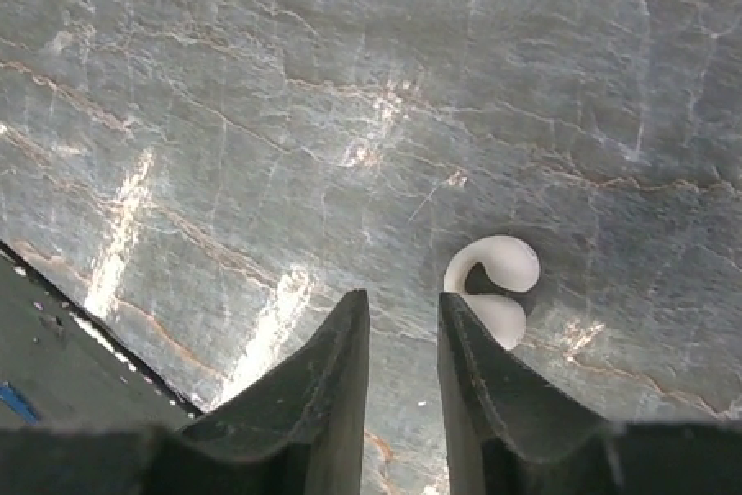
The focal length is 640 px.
Tell me the gap between the fingertips and the white bud at x=511, y=261. Answer: 2.8 cm.
